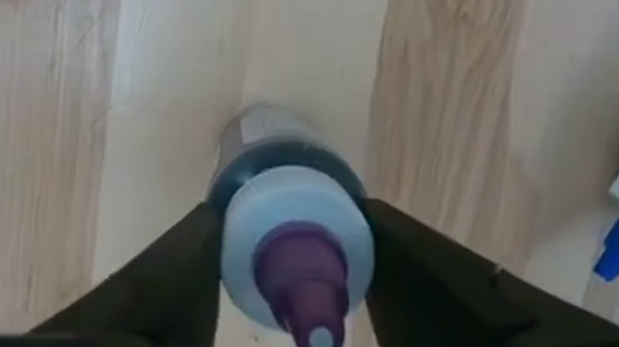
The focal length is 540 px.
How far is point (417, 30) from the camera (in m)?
0.190
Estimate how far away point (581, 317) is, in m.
0.061
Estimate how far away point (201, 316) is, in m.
0.078
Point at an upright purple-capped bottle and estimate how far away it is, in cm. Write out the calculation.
Position in the image: (292, 249)
Edge pixels: (224, 242), (366, 220)
Apparent span = sqrt((366 - 224)^2 + (242 - 220)^2) = 144 px
Real span ≈ 2.4 cm
Distance = focal length * real span / apparent span = 540 * 2.4 / 144 = 9.0 cm
